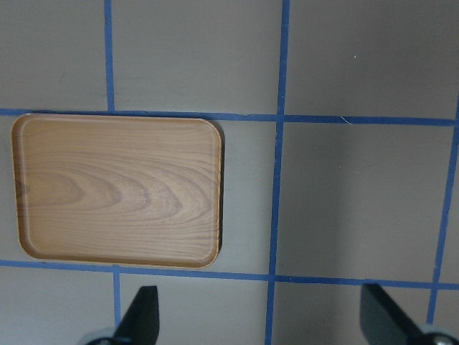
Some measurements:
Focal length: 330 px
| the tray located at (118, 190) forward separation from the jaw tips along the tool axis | 0.33 m |
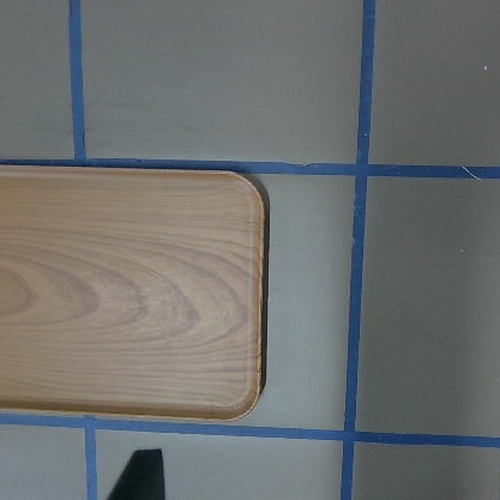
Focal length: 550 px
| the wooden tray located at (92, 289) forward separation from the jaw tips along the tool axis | 0.34 m |
